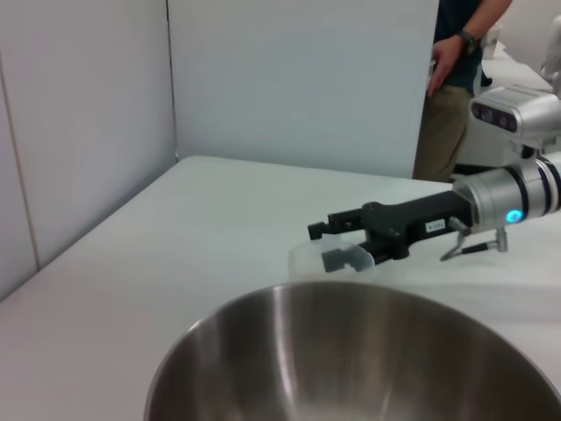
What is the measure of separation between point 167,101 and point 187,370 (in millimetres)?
599

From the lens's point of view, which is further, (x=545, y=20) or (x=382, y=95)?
(x=545, y=20)

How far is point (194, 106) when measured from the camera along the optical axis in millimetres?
853

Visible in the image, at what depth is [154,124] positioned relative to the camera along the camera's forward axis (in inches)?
31.56

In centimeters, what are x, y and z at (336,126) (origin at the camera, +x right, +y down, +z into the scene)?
(9.3, -13.1, 81.0)

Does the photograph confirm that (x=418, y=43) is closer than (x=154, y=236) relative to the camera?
No

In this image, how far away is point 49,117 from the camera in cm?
55.6

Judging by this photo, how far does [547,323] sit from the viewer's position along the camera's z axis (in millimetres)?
488

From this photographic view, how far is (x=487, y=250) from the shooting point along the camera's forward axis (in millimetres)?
603

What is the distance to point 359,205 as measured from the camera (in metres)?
0.71

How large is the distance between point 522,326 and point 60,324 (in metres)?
0.41

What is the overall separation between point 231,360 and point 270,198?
15.63 inches

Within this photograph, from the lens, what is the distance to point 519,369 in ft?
1.02

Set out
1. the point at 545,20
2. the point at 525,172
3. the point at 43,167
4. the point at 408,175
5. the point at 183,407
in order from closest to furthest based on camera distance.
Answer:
the point at 183,407 → the point at 525,172 → the point at 43,167 → the point at 408,175 → the point at 545,20

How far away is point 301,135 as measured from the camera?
32.68 inches

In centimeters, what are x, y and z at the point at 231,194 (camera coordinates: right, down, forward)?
(-5.9, -2.6, 73.3)

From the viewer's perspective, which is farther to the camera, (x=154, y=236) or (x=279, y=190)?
(x=279, y=190)

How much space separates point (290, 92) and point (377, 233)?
1.277 ft

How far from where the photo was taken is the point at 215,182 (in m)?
0.77

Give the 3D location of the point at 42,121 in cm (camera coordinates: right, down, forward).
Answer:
(-23.5, -9.2, 54.5)

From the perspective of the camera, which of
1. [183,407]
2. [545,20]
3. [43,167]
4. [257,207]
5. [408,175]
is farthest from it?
[545,20]

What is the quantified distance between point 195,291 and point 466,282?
0.27 meters

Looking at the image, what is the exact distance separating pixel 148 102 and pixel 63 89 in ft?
0.67
